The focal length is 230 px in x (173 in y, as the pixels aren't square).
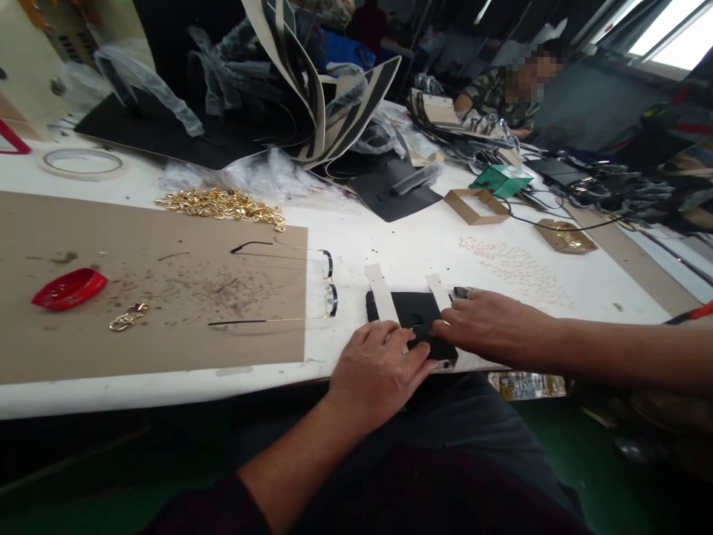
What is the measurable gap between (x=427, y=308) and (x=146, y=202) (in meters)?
0.494

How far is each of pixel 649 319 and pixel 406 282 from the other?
27.35 inches

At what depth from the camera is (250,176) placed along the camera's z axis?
47.7cm

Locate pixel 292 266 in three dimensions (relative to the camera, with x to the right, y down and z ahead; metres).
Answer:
(-0.099, -0.002, 0.377)

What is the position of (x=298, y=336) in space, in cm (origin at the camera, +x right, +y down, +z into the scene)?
(-7.3, 11.8, 30.4)

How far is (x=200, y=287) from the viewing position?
0.322m

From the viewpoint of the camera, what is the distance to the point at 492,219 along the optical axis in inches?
26.16

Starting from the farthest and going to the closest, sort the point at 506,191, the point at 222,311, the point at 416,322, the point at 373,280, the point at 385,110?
the point at 385,110 > the point at 506,191 > the point at 373,280 > the point at 416,322 > the point at 222,311

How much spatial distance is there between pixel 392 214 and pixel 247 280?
0.367 meters

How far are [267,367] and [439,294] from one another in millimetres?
291

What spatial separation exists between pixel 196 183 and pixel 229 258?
0.212m

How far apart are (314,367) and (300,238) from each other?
0.899 feet

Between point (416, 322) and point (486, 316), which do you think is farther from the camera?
point (416, 322)

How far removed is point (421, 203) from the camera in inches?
23.91

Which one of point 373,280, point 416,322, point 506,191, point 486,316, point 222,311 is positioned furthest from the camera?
point 506,191

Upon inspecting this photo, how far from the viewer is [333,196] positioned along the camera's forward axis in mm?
503

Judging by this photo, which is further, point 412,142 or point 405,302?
point 412,142

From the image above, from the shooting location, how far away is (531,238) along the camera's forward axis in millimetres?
664

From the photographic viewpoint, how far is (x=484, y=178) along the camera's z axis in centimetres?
72.6

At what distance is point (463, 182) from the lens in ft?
2.603

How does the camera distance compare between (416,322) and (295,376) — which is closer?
(295,376)

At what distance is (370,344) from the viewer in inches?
10.56

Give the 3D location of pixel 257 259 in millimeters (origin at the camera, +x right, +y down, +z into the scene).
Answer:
(-151, -15, 373)
